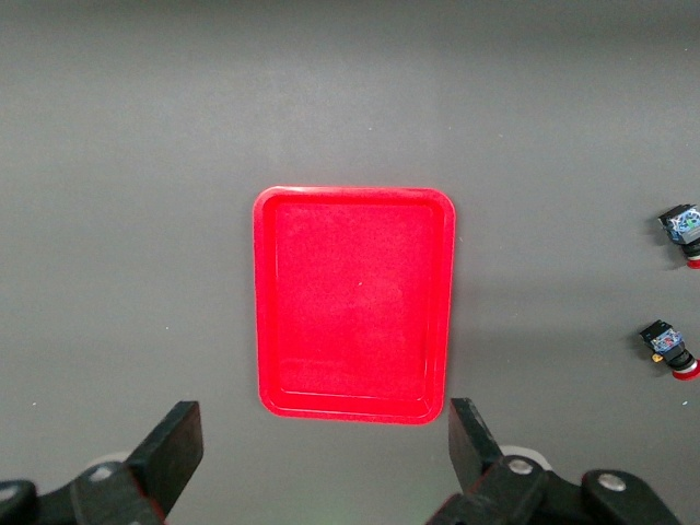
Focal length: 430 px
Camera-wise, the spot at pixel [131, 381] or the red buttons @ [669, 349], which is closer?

the red buttons @ [669, 349]

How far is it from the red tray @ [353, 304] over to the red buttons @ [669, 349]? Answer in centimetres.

42.0 cm

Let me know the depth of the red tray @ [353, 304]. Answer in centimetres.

60.3 cm

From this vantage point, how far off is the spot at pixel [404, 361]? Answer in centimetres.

61.3 cm

